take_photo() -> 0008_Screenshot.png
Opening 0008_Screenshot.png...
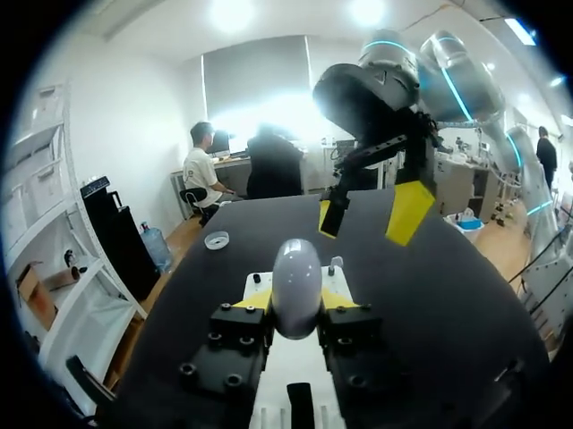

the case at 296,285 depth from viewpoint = 0.077 m
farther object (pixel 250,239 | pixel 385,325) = Pixel 250,239
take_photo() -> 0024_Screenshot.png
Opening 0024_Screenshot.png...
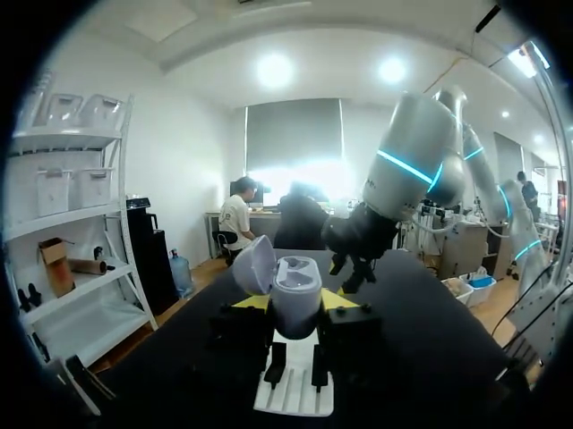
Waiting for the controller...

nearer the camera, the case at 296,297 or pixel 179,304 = The case at 296,297
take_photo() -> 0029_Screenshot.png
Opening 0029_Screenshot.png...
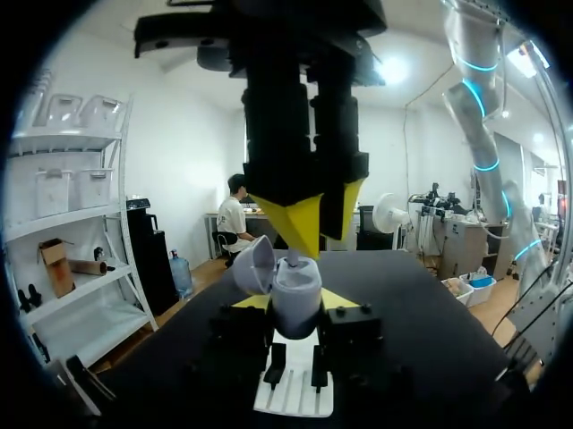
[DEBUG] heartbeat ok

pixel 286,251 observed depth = 0.798 m
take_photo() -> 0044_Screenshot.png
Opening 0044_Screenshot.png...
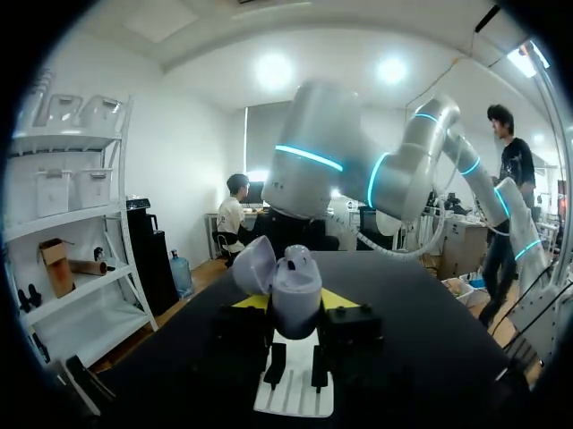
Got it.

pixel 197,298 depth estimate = 0.403 m
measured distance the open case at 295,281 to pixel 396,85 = 2.923 m
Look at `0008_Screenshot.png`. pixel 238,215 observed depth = 0.553 m
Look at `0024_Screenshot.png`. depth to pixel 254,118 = 2.817 m
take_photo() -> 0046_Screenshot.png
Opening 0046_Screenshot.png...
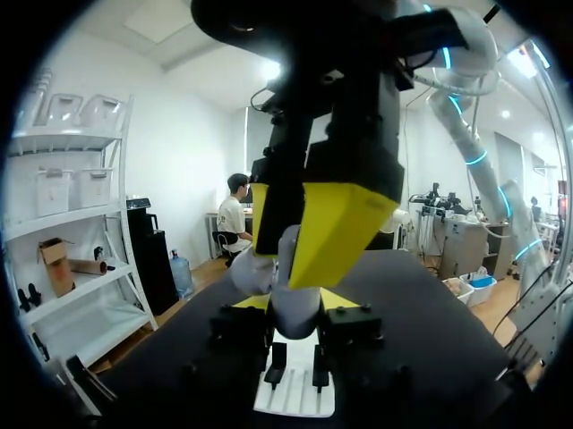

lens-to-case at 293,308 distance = 0.077 m
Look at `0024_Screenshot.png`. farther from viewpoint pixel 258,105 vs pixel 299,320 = Pixel 258,105
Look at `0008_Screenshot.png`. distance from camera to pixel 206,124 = 1.420 m
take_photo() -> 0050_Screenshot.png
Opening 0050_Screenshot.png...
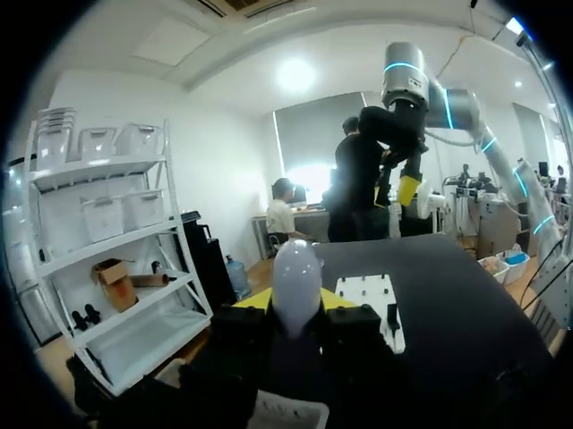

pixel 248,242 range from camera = 2.644 m
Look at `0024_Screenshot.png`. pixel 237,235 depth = 1.788 m
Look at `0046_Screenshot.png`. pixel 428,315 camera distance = 0.288 m
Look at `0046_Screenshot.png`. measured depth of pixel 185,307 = 0.358 m
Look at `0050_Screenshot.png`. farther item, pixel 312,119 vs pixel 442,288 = Pixel 312,119
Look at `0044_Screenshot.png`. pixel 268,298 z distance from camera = 0.094 m
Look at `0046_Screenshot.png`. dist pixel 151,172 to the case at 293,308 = 2.160 m
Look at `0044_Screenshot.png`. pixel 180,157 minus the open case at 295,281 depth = 1.833 m
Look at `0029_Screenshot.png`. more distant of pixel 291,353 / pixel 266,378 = Pixel 291,353
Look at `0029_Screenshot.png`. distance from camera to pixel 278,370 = 0.196 m
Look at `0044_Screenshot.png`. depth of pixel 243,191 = 1.858 m
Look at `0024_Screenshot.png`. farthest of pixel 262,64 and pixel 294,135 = Pixel 294,135
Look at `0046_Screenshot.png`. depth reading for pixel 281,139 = 0.085 m
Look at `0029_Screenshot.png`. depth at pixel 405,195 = 2.617 m
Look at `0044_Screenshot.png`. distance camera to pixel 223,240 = 1.802 m
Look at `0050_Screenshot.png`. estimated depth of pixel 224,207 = 2.290 m
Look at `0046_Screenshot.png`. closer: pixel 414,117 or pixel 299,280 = Pixel 299,280
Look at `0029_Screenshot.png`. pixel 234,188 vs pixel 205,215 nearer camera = Pixel 234,188
